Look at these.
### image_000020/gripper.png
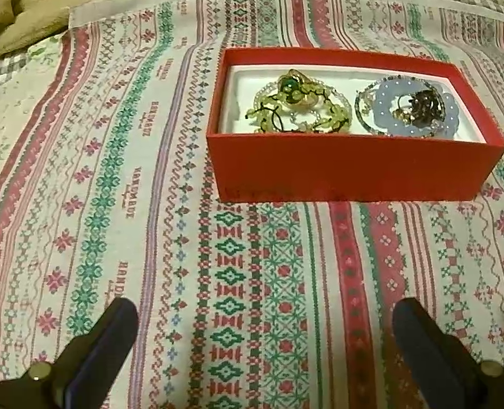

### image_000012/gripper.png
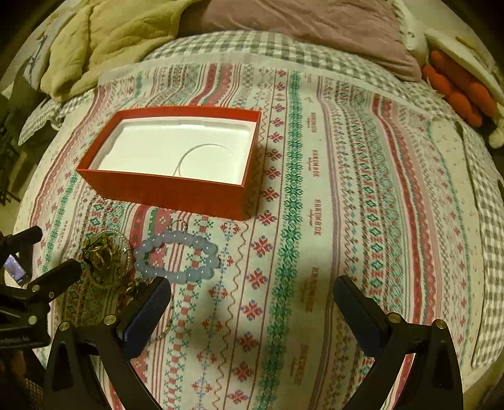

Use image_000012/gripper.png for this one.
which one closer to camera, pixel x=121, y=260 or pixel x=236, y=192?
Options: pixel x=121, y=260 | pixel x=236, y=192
pixel x=236, y=192
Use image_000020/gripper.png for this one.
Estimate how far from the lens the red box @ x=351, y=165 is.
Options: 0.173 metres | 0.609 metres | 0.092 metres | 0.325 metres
0.173 metres
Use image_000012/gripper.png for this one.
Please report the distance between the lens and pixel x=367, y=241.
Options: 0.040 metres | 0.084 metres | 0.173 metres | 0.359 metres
0.173 metres
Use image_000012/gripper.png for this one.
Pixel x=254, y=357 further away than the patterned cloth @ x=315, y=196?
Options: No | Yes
No
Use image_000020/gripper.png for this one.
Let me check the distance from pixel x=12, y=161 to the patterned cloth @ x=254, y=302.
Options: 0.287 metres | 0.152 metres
0.287 metres
